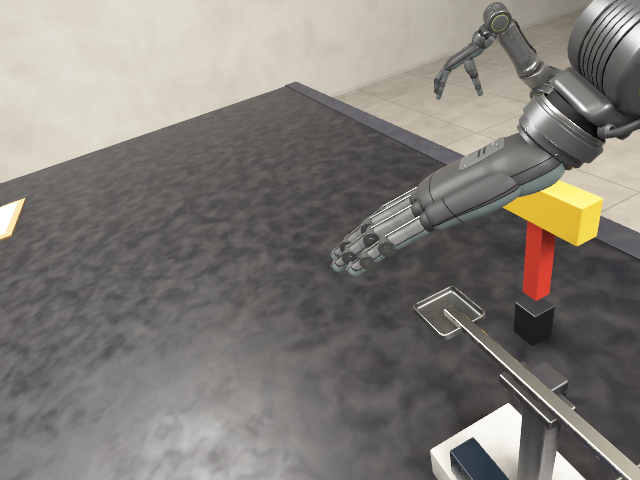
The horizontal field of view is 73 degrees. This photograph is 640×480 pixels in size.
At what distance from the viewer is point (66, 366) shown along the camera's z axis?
788 millimetres

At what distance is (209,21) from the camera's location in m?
3.791

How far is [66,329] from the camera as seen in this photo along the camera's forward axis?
2.881 ft

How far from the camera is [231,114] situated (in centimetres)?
186.7

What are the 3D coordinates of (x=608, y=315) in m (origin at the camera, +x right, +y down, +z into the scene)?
(0.418, 0.109, 0.629)

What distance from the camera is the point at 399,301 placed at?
0.742 m

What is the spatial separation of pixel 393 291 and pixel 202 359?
347 millimetres

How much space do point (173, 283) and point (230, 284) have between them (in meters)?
0.139

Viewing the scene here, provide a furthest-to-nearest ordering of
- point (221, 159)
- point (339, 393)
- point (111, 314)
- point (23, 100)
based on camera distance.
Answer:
point (23, 100) > point (221, 159) > point (111, 314) > point (339, 393)

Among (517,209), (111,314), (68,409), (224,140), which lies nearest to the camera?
(517,209)

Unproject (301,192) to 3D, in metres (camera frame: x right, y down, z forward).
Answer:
(-0.049, -0.125, 1.144)

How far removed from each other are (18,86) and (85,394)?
3.701 meters

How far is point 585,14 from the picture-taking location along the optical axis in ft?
0.994

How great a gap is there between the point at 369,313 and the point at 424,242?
8.37 inches

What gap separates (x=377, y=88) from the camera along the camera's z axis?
4.518 meters

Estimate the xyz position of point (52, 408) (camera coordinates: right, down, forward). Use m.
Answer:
(-0.439, 0.276, 0.712)

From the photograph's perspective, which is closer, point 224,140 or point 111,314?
point 111,314

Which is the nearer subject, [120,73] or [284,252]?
[284,252]

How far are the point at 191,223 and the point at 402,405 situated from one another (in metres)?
0.757

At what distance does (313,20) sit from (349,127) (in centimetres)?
319.5

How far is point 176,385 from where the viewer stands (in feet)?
2.283

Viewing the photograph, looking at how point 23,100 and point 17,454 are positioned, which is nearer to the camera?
point 17,454

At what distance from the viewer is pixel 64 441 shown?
653 mm
